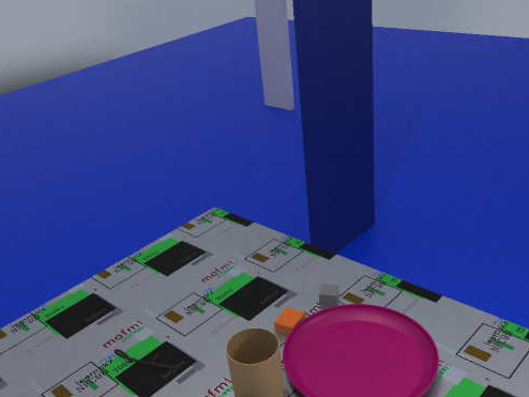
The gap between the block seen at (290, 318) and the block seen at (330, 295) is 43 mm.
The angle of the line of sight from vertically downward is 62°.
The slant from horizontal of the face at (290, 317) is 0°.
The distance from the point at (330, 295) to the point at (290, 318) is 89 mm.
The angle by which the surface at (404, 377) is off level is 0°.
